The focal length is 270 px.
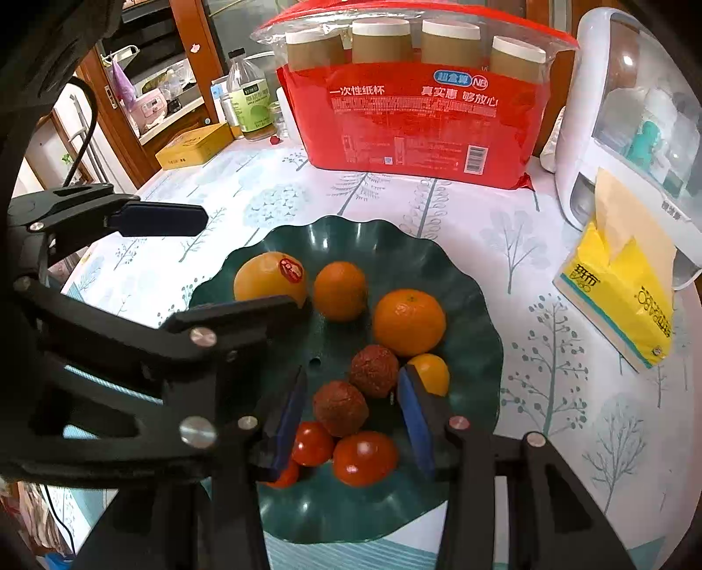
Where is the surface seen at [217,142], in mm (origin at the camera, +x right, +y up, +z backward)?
(-270, 321, -421)

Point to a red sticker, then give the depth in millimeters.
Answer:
(291, 270), 179 millimeters

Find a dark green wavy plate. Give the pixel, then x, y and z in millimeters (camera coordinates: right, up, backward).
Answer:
(351, 237), at (0, 54, -223)

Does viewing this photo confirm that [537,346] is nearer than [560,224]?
Yes

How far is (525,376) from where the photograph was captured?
160 mm

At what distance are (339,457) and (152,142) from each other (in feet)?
4.937

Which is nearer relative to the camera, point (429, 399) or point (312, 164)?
point (429, 399)

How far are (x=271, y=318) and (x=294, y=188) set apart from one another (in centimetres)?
25.9

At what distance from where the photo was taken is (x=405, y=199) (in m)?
0.271

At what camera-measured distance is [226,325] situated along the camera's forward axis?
81mm

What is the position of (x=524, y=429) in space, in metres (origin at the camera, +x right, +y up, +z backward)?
(0.118, -0.088, -0.141)

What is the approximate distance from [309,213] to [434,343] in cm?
19.5

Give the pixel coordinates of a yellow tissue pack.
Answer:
(619, 298)

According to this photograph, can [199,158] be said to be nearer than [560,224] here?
No

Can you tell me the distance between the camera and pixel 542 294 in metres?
0.191

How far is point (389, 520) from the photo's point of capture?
108mm

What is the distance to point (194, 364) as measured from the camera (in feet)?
0.206

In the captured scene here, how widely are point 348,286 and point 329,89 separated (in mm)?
204

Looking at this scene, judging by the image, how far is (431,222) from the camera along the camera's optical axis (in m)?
0.249

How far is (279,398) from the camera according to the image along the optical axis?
96 millimetres

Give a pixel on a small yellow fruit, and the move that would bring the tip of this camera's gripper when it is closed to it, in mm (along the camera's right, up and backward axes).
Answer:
(432, 373), offset (44, -4, -13)
